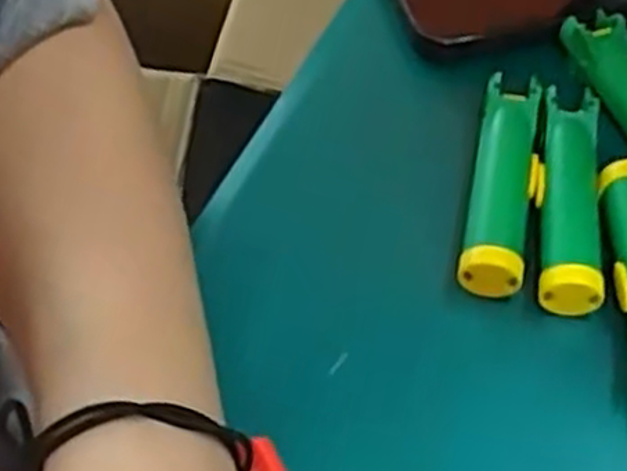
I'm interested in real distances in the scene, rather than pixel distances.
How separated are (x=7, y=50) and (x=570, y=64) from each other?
191 millimetres

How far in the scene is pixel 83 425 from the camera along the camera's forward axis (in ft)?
0.707

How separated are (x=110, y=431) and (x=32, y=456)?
1.7 centimetres

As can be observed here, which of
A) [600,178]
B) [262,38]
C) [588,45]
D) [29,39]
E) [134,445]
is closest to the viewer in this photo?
[134,445]

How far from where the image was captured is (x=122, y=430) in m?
0.216

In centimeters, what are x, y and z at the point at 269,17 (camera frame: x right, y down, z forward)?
(-4.4, -22.0, 101.4)

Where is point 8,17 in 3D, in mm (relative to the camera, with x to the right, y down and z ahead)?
(-83, -60, 281)

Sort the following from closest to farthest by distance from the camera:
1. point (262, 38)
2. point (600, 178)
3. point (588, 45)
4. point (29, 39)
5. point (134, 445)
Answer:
1. point (134, 445)
2. point (29, 39)
3. point (600, 178)
4. point (588, 45)
5. point (262, 38)

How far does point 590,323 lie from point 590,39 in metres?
0.108

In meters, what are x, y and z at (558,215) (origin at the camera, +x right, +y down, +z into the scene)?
(0.082, -0.007, 0.326)

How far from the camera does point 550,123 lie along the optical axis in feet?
1.068

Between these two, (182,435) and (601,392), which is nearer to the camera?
(182,435)

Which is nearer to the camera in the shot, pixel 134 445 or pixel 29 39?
pixel 134 445

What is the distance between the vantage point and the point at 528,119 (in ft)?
1.074

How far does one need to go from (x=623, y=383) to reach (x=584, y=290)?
0.098 feet

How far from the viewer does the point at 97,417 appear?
21.6 centimetres

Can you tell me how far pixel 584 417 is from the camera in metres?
0.297

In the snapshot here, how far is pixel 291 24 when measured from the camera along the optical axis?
1.010m

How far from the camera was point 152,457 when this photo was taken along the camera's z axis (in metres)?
0.214

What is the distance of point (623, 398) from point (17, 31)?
202 millimetres

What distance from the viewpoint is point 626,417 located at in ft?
0.940

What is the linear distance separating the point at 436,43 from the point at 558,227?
3.39 inches

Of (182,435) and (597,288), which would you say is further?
(597,288)
